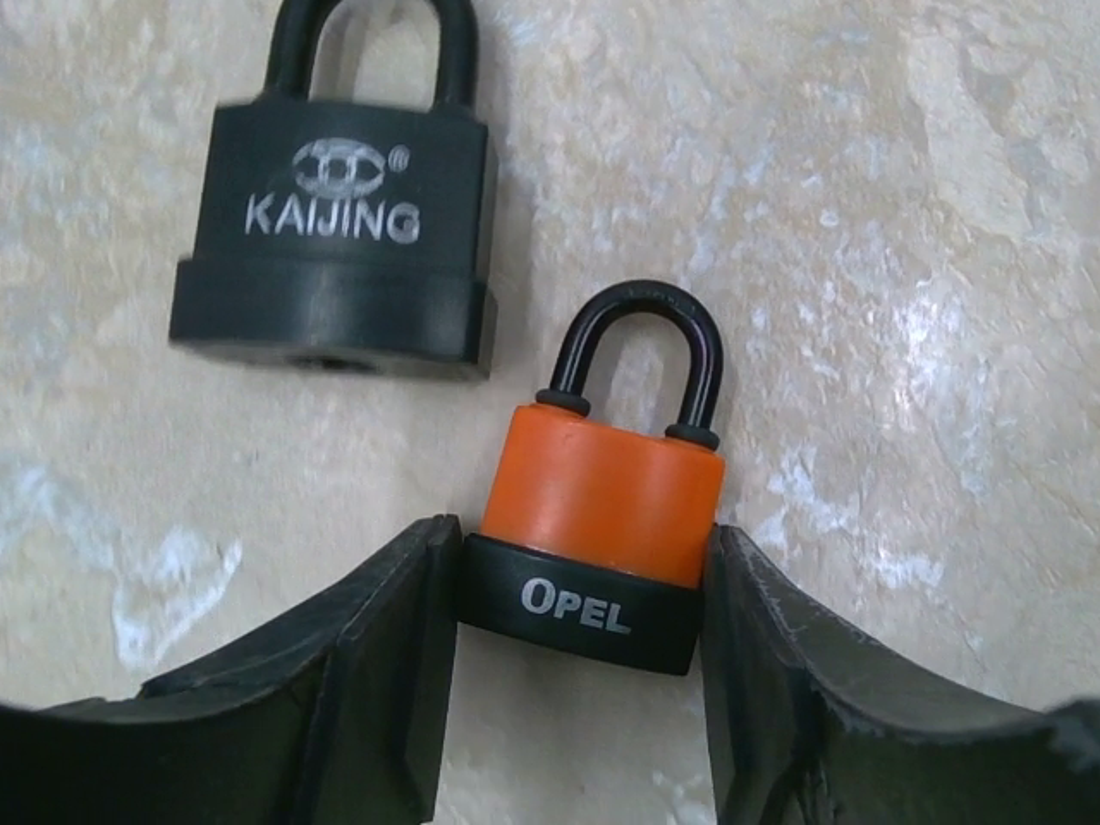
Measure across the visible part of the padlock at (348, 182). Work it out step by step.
Physical size ~ 5.2 cm
Endpoints: (206, 176), (494, 190)
Size in pixels = sqrt((494 - 206)**2 + (190 - 176)**2) = 288 px
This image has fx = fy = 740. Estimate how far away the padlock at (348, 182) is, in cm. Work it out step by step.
Distance from the camera = focal length * physical size / size in pixels = 740 * 5.2 / 288 = 13.4 cm
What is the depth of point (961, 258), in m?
0.16
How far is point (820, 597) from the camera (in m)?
0.15
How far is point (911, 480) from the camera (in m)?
0.16
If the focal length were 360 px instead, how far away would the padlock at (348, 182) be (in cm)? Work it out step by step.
Distance from the camera = focal length * physical size / size in pixels = 360 * 5.2 / 288 = 6.5 cm
